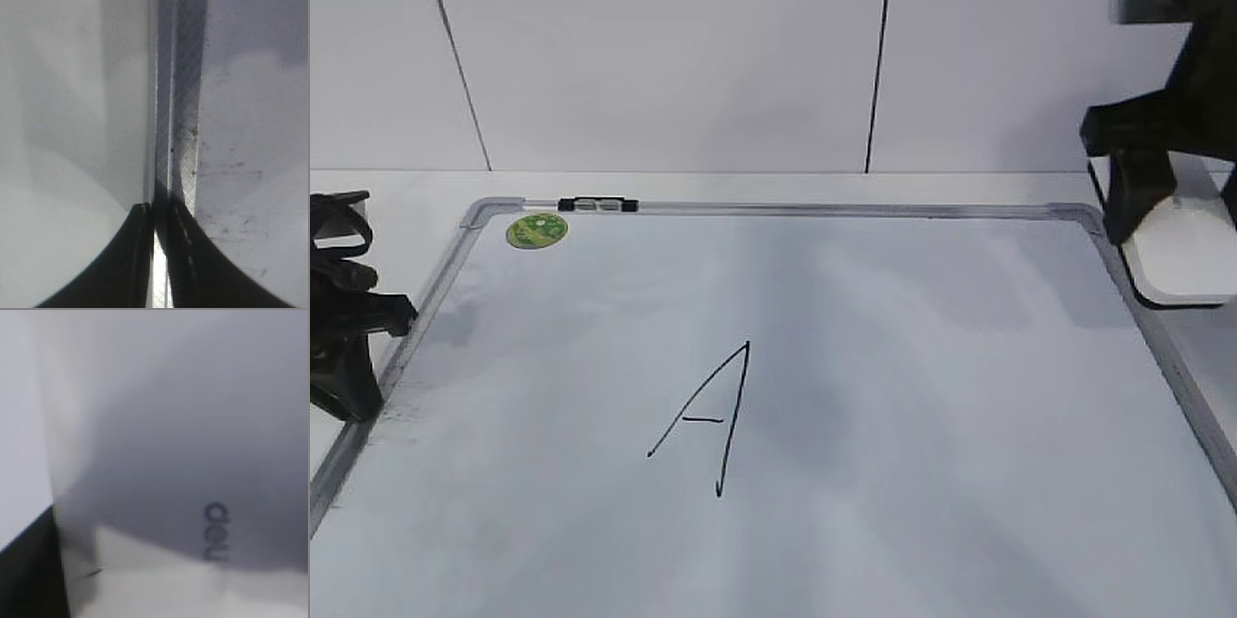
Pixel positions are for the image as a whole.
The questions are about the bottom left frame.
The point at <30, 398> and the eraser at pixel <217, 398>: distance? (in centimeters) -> about 19.4 cm
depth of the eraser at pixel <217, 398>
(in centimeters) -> about 8.8 cm
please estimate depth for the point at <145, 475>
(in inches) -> about 3.8 in
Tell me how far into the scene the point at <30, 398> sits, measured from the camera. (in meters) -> about 0.268 m
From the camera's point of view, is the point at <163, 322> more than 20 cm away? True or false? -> false
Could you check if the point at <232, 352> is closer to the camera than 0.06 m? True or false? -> false
